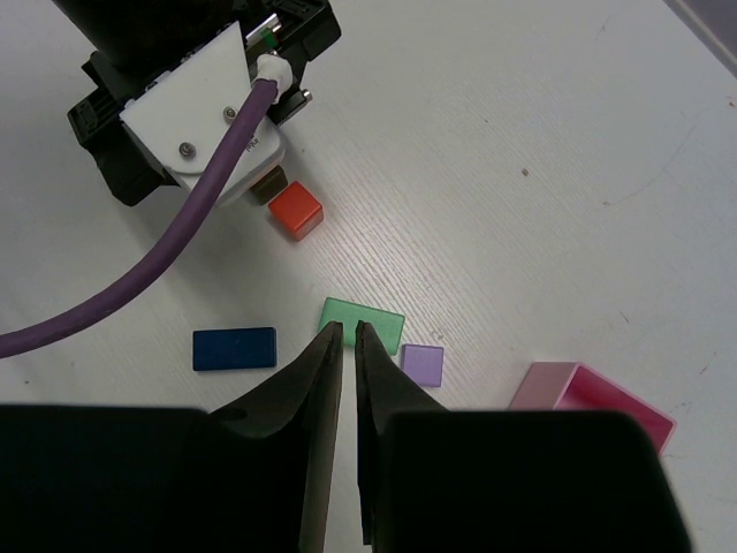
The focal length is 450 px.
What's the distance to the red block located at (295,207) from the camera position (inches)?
approximately 13.2 in
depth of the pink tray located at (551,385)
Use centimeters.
approximately 30.3 cm
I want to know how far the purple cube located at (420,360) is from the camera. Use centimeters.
approximately 34.1 cm
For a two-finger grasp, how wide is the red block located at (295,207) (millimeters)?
approximately 35 mm
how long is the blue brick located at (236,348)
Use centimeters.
approximately 6.0 cm
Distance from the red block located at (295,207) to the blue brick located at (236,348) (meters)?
approximately 0.113 m
